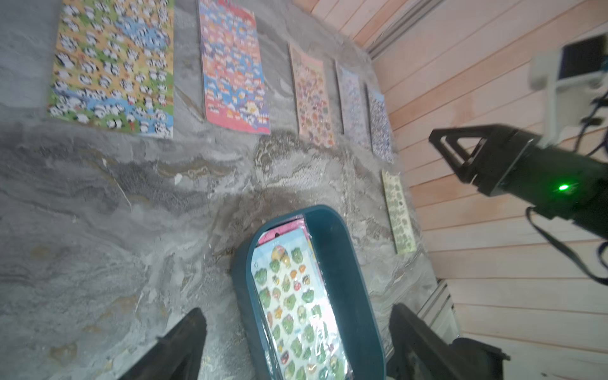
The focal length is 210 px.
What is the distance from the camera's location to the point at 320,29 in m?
0.51

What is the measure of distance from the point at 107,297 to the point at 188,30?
12.16 inches

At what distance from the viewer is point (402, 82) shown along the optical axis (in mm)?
666

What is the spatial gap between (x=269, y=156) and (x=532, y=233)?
2.100 ft

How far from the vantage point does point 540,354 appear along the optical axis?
1.686 ft

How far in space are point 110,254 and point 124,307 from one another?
0.04 meters

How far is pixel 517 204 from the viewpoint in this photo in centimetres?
51.4

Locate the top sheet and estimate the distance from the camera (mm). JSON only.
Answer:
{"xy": [296, 307], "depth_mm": 266}

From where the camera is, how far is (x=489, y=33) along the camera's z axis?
1.707ft

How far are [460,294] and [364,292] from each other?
0.52 metres

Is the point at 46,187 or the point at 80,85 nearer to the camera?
the point at 46,187

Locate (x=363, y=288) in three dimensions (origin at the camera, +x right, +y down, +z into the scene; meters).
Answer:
(0.087, 0.119, 0.288)

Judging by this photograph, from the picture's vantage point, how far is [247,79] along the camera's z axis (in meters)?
0.33

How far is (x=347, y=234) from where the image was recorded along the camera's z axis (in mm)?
292

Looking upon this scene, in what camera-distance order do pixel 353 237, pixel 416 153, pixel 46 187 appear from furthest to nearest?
1. pixel 416 153
2. pixel 353 237
3. pixel 46 187

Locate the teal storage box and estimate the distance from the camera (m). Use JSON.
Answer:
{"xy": [341, 262], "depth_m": 0.304}

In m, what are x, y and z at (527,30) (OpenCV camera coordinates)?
(0.514, -0.346, 0.478)

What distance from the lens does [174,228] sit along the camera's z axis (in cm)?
22.3

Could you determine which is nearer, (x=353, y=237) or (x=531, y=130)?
(x=353, y=237)
